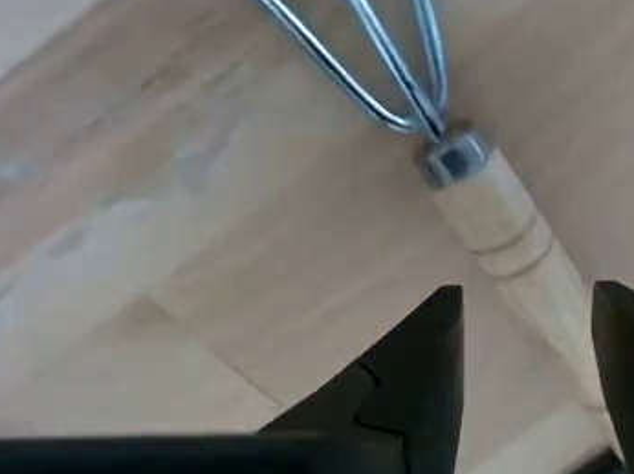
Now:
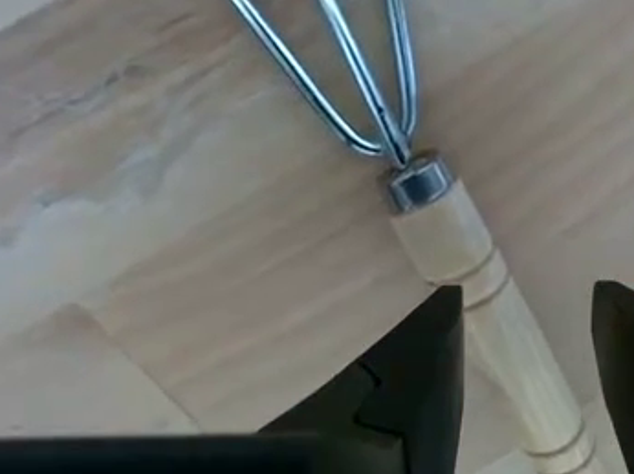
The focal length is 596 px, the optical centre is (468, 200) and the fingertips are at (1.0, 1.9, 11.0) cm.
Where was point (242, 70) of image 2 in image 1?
[271, 59]
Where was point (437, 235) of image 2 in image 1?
[478, 206]
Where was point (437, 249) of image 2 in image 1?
[478, 220]
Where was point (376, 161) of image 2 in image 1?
[412, 137]
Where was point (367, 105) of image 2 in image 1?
[396, 81]
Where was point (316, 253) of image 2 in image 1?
[363, 230]
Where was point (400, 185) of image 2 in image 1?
[438, 160]
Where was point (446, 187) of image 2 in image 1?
[483, 158]
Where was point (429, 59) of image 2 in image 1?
[455, 25]
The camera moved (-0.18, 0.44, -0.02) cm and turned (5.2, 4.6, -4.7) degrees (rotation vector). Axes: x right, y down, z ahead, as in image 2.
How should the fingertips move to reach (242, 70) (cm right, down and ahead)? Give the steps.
Same point in image 1: (271, 59)
Lens distortion: small
Without the rotation = (271, 59) rotated by (-5.2, -4.6, 4.7) degrees = (231, 94)
Disparity in y = 94 - 70 = 24 px
Pixels from centre = 94 - 200 = -106 px
Depth = (focal length × move down - pixels from centre × move ahead) / disparity = (596 × 0.44 - (-106) × (-0.02)) / 24 = (262.24 - 2.12) / 24 = 260.12 / 24 = 10.8 cm
Right of the camera = (x - centre x) × depth / focal length = (242 - 468) × 10.8 / 596 = -4.1 cm
Down from the camera = (y - centre y) × depth / focal length = (70 - 200) × 10.8 / 596 = -2.4 cm
From the fingertips = (right, down, depth) - fingertips = (-4.1, -2.4, 10.8) - (1.0, 1.9, 11.0) = (-5.1, -4.3, -0.2) cm
Would the fingertips close on that exact spot? no
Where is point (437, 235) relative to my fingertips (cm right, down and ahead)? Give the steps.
Same point in image 1: (478, 206)
Lens distortion: small
Without the rotation = (478, 206) rotated by (-5.2, -4.6, 4.7) degrees = (427, 259)
Disparity in y = 259 - 235 = 24 px
Pixels from centre = 259 - 200 = 59 px
Depth = (focal length × move down - pixels from centre × move ahead) / disparity = (596 × 0.44 - 59 × (-0.02)) / 24 = (262.24 - (-1.18)) / 24 = 263.42 / 24 = 11.0 cm
Right of the camera = (x - centre x) × depth / focal length = (437 - 468) × 11.0 / 596 = -0.6 cm
Down from the camera = (y - centre y) × depth / focal length = (235 - 200) × 11.0 / 596 = 0.6 cm
From the fingertips = (right, down, depth) - fingertips = (-0.6, 0.6, 11.0) - (1.0, 1.9, 11.0) = (-1.6, -1.3, 0.0) cm
Would the fingertips close on that exact spot? maybe
